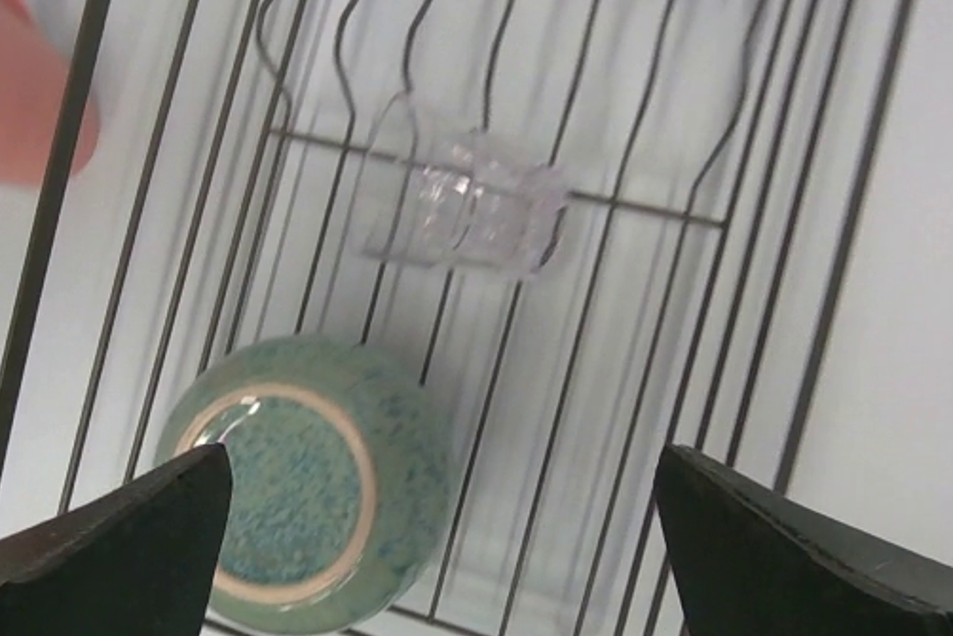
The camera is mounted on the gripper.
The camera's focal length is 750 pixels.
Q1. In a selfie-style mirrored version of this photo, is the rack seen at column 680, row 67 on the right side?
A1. No

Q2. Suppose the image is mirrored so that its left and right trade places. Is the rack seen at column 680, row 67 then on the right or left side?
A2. Left

